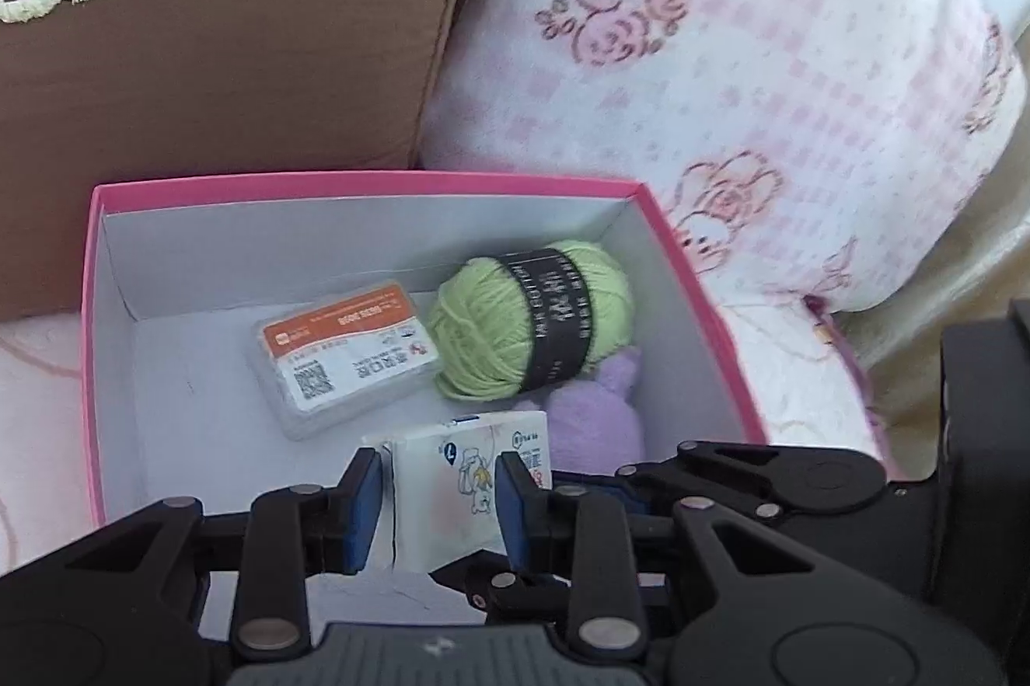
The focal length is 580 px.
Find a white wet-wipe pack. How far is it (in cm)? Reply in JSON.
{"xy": [469, 496], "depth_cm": 15.9}
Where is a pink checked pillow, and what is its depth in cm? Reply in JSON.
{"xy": [726, 22], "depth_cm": 24.6}
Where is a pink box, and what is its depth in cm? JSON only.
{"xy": [92, 348], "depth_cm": 17.9}
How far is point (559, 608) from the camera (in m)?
0.135
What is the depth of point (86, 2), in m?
0.153
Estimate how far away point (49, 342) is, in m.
0.262
